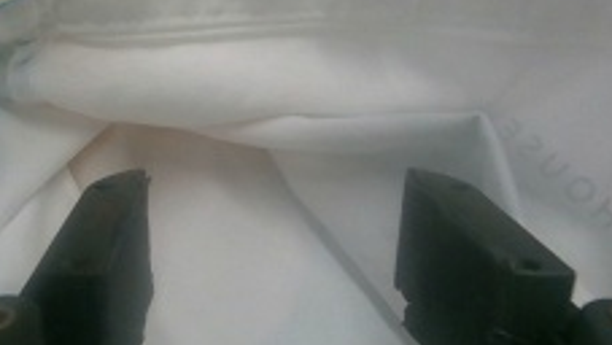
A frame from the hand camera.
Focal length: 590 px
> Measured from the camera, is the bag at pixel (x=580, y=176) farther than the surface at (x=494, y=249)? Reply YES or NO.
YES.
